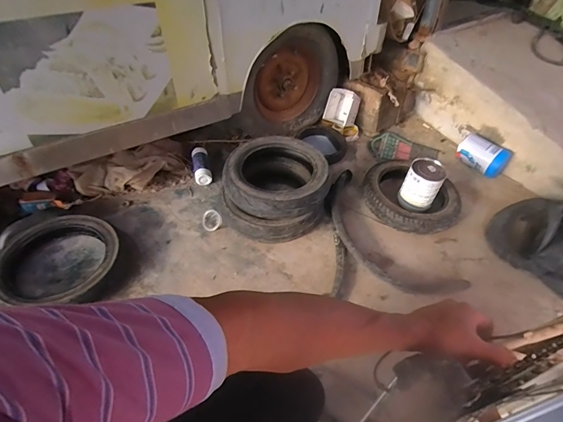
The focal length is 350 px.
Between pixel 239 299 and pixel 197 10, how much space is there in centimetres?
95.1

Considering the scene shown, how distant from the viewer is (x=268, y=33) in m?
1.191

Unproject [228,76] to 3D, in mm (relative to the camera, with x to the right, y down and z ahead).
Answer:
(-182, -461, 1193)

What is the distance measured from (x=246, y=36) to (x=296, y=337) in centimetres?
106.9

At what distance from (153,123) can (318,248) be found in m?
0.683

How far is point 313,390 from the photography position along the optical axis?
0.608 m

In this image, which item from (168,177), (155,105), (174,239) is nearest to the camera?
(155,105)

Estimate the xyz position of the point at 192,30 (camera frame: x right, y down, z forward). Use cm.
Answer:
(-26.1, -53.0, 102.4)

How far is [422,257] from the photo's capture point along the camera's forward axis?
3.862 feet

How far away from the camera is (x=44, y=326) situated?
218 millimetres

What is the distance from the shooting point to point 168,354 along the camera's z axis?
10.35 inches

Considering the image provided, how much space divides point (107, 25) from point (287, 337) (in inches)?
35.66

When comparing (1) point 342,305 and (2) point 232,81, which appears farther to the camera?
(2) point 232,81

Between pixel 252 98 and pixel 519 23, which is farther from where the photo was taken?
pixel 519 23

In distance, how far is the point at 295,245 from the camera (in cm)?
119.7

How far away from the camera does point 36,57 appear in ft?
2.833

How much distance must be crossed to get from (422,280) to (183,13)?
1.076 meters

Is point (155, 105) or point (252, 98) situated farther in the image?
point (252, 98)

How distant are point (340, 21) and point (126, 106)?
0.857 metres

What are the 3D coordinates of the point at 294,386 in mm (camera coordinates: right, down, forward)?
(24, 305, 604)

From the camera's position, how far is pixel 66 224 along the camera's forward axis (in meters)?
1.165

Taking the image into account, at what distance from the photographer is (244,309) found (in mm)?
337

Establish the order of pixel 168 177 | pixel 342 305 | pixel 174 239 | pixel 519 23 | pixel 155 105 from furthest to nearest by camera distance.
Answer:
1. pixel 519 23
2. pixel 168 177
3. pixel 174 239
4. pixel 155 105
5. pixel 342 305
